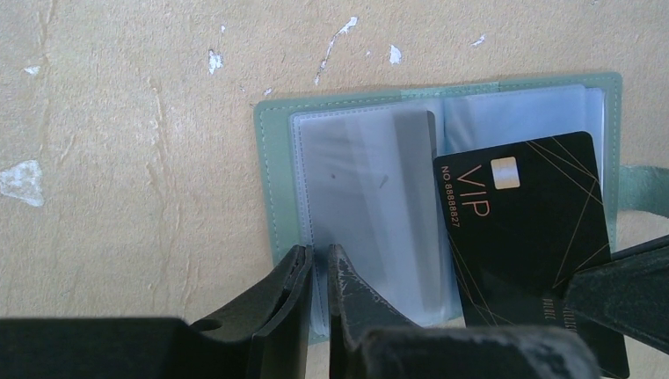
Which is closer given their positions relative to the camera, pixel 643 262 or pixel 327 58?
pixel 643 262

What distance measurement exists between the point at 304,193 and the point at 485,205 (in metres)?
0.069

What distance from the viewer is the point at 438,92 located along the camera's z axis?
0.513ft

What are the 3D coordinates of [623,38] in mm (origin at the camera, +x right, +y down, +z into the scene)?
(129, -67, 165)

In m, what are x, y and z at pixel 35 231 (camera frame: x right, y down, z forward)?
(-0.115, 0.016, 0.145)

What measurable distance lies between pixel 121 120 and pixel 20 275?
0.239 ft

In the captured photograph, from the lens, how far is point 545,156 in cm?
12.5

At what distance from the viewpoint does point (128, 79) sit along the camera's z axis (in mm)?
141

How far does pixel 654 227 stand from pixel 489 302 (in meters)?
0.107

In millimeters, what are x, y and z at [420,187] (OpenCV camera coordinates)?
(35, -1, 153)

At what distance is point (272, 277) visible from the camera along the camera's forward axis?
10.5cm

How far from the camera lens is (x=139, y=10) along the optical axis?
0.138 m

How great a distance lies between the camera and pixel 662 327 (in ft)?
0.355

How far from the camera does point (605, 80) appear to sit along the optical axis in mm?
166

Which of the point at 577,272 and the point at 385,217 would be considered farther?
the point at 385,217

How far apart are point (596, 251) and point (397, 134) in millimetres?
79

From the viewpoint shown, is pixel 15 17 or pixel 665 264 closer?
pixel 665 264

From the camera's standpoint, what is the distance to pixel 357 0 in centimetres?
14.8

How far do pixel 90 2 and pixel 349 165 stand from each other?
11.1cm

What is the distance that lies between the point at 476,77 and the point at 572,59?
0.046 meters

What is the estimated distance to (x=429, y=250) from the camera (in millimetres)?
157
